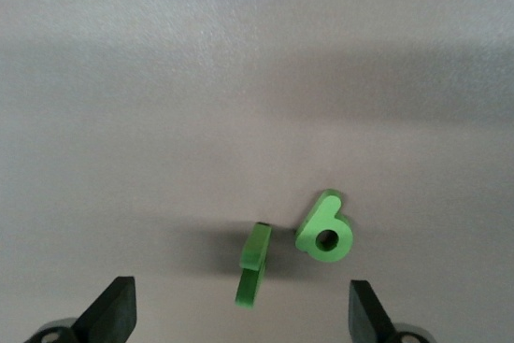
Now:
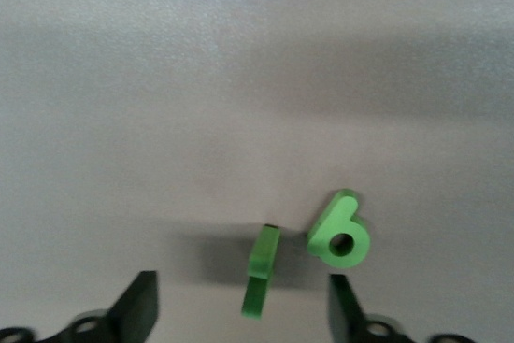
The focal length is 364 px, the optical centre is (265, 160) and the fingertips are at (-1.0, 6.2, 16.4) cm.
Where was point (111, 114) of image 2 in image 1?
[117, 122]
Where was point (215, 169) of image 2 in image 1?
[211, 171]
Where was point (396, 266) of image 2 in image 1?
[378, 261]
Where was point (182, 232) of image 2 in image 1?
[180, 229]
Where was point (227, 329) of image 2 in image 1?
[220, 317]
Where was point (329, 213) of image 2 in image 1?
[315, 211]
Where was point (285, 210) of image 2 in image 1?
[276, 209]
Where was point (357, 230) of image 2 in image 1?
[341, 227]
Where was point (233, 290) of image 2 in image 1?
[226, 282]
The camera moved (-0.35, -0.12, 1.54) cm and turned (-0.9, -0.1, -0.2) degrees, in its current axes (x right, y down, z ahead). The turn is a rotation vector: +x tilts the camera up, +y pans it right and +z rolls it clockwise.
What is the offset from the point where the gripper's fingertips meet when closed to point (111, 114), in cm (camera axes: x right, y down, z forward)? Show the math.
Same point in image 1: (117, 122)
Lens distortion: small
With the camera's turn undone = (117, 122) rotated by (0.9, 0.1, 0.2) degrees = (118, 116)
Disparity in x = 118 - 111 = 7 px, too small to triangulate
Depth by eye ≈ 15.9 cm
Right of the camera = (x - centre x) × depth / focal length = (111 - 265) × 15.9 / 364 = -6.7 cm
Down from the camera = (y - centre y) × depth / focal length = (114 - 160) × 15.9 / 364 = -2.0 cm
From the fingertips = (right, down, depth) - fingertips = (-6.7, -2.0, 15.9) - (-1.0, 6.2, 16.4) = (-5.7, -8.2, -0.5) cm
Between the fingers? no
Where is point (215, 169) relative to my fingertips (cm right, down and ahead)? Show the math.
Same point in image 1: (211, 171)
Lens distortion: small
With the camera's turn undone = (211, 171) rotated by (0.9, 0.1, 0.2) degrees = (212, 165)
Disparity in y = 165 - 169 = -4 px, too small to triangulate
Depth by eye ≈ 16.1 cm
Right of the camera = (x - centre x) × depth / focal length = (215 - 265) × 16.1 / 364 = -2.2 cm
Down from the camera = (y - centre y) × depth / focal length = (169 - 160) × 16.1 / 364 = 0.4 cm
From the fingertips = (right, down, depth) - fingertips = (-2.2, 0.4, 16.1) - (-1.0, 6.2, 16.4) = (-1.2, -5.8, -0.3) cm
Between the fingers? no
